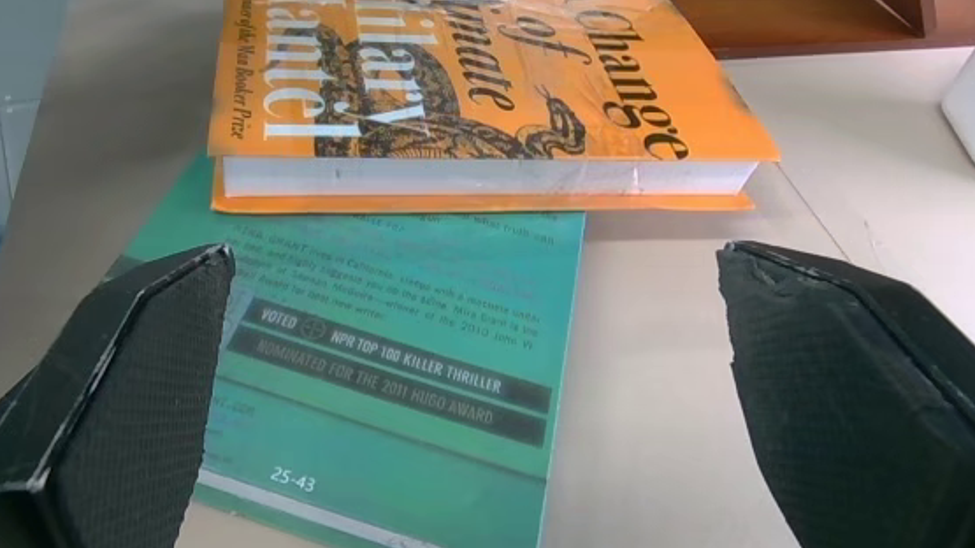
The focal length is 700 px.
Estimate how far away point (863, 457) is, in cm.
6.7
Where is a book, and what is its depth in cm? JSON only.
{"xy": [387, 390], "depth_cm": 24.0}
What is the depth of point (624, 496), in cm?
24.4
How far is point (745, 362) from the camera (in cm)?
9.4
